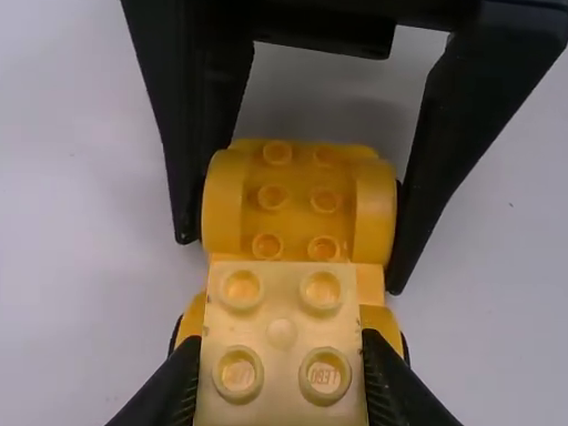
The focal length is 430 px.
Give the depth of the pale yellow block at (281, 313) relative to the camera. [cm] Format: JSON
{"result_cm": 9.0}
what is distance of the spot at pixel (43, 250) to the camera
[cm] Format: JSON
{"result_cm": 15.1}
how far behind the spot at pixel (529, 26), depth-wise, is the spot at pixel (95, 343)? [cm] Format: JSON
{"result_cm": 4.6}
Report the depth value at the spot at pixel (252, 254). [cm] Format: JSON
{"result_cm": 12.8}
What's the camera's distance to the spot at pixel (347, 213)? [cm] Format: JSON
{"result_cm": 13.0}
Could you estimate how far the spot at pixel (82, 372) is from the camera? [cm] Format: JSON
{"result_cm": 13.4}
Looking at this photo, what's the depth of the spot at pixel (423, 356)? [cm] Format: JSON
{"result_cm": 13.5}
